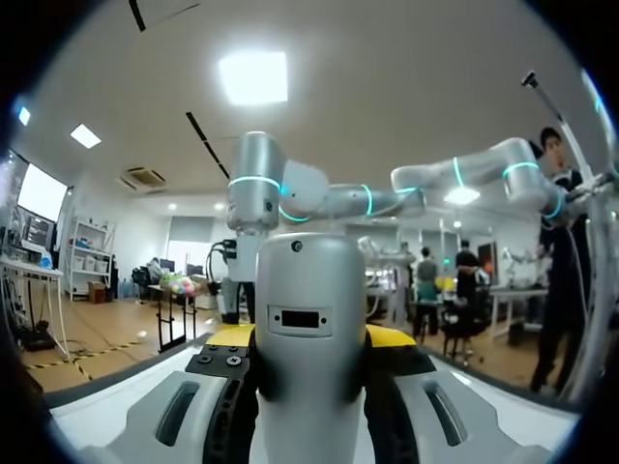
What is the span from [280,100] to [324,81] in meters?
0.471

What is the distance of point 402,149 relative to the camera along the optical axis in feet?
7.915

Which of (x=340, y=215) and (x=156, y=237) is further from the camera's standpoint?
(x=156, y=237)

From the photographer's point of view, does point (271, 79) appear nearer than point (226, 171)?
Yes

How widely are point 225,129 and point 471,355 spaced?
4030 mm

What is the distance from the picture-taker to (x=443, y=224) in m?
4.263

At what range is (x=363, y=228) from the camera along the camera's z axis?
460.0 centimetres

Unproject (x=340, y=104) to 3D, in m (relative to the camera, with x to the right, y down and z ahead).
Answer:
(0.276, -1.409, 1.801)

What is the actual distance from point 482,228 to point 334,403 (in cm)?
593.1

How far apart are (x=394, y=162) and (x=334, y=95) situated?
4.949 ft

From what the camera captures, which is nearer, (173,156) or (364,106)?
(364,106)

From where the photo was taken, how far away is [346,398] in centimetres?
6.9

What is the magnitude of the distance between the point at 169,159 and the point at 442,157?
4.214m

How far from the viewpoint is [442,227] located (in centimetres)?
424.1

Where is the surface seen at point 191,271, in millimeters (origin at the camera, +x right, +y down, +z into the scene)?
(-3094, 797, 4433)

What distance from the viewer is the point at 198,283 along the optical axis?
2.043 meters

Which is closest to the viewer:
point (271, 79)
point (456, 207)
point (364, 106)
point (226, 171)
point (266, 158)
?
point (266, 158)

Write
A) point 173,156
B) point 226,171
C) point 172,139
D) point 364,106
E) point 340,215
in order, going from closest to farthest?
1. point 340,215
2. point 364,106
3. point 172,139
4. point 173,156
5. point 226,171

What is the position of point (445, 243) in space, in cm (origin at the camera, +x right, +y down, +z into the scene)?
(309.6, 8.8, 415.2)

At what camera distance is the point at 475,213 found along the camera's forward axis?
402.0 cm

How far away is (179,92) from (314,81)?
1417 millimetres

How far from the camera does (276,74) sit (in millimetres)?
1333

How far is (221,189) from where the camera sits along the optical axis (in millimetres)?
3811
